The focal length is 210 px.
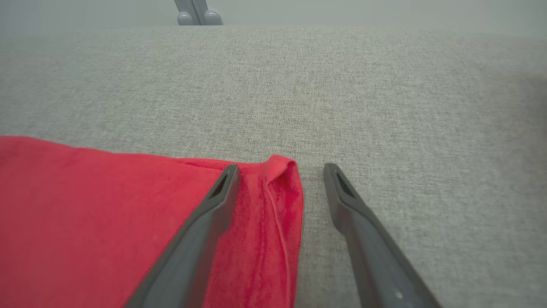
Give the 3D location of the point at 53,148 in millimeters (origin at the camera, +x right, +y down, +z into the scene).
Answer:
(-129, -4, 118)

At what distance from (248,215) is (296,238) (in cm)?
2.3

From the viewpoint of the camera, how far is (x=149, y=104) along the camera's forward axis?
13.9cm

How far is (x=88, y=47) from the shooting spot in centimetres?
18.9

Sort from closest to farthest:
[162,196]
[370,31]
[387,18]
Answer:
[162,196] < [370,31] < [387,18]

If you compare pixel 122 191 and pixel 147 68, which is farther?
pixel 147 68

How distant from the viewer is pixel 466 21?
1.449 feet

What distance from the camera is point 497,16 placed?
42.3 centimetres

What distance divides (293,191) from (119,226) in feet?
0.26

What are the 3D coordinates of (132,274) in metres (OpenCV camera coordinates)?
(-0.057, 0.048, 0.082)

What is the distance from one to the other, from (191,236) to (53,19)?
812mm

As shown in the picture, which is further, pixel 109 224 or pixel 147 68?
pixel 147 68

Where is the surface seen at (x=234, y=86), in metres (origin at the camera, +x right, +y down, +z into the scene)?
(-0.027, -0.046, 0.146)

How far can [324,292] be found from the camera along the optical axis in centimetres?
8.0

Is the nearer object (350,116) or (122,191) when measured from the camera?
(122,191)

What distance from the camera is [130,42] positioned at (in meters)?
0.19

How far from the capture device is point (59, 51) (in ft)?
0.62

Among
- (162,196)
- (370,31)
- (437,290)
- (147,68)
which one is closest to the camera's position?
(437,290)

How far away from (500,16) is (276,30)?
0.57 m

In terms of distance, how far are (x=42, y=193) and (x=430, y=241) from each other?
0.607ft

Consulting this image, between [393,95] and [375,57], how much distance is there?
0.04m

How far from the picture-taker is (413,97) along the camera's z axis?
0.13 meters

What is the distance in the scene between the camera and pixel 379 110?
0.13 m
